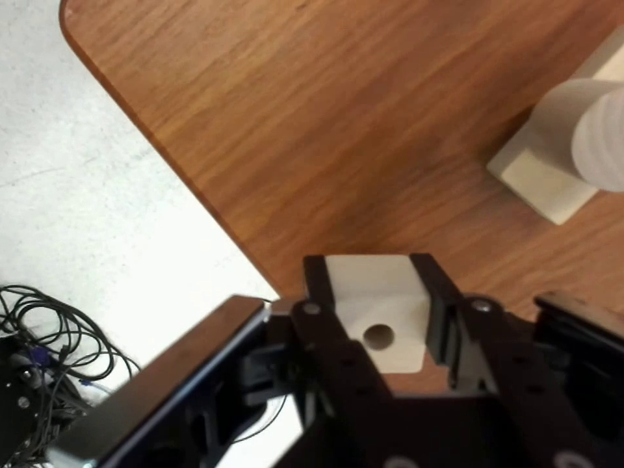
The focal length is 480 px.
Next, the distance between pixel <171, 126> and the cube at <377, 289>. Roughly is fine.
Answer:
10 cm
Can you measure pixel <573, 134> to pixel <102, 302>? Roughly is fine.
Answer:
Somewhere around 111 cm.
Who is nearer to the camera, pixel <102, 302> or pixel <573, 134>?
Answer:
I'd say pixel <573, 134>.
How far does the camera sit from the cube at <377, 289>? Roughly is fine.
Answer:
Around 14 cm.
Pixel <307, 318> is how far from pixel <118, 121>? Roughly is fine.
Answer:
They're about 98 cm apart.
Estimate depth: pixel <118, 121>. Roughly is fine.
Answer:
That's 98 cm.
